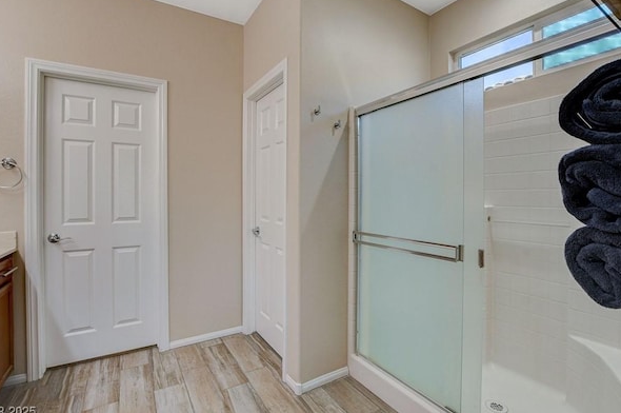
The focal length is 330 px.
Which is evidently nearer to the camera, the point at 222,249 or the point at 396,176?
the point at 396,176

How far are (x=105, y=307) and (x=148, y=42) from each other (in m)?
1.94

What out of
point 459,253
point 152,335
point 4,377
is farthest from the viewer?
point 152,335

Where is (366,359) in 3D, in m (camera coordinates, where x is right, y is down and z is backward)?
(0.36, 0.96, -2.08)

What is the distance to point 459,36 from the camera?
2486 millimetres

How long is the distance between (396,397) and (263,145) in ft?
6.23

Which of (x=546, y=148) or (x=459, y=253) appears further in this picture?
(x=546, y=148)

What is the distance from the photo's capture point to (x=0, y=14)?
1969mm

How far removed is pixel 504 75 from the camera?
1500 mm

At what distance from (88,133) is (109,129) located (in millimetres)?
131

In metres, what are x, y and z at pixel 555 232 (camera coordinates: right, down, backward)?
(1.42, 0.15, -1.88)

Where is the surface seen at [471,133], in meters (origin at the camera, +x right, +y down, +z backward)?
(0.73, -0.33, -1.48)

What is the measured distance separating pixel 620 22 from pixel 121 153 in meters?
2.69

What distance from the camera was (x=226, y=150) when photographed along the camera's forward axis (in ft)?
8.75

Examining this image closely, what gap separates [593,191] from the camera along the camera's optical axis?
73 cm

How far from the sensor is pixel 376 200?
6.60 ft

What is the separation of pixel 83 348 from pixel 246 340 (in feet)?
3.69

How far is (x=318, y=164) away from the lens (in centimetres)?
203

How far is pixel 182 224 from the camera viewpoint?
2525 millimetres

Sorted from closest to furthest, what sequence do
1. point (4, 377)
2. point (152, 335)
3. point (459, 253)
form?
point (459, 253), point (4, 377), point (152, 335)

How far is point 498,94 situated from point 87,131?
2.77 metres

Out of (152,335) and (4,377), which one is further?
(152,335)

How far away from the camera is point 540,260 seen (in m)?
1.94
